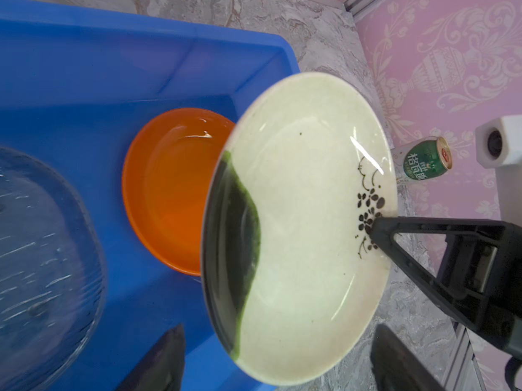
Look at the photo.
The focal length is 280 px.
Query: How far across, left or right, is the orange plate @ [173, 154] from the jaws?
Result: 9.3 centimetres left.
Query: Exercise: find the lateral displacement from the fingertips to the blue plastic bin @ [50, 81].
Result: 14.9 centimetres left.
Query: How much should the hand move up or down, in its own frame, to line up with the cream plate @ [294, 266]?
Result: 2.5 centimetres down.
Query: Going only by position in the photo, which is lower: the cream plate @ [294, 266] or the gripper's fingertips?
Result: The gripper's fingertips.
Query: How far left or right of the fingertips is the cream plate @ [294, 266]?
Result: 1.0 centimetres right.
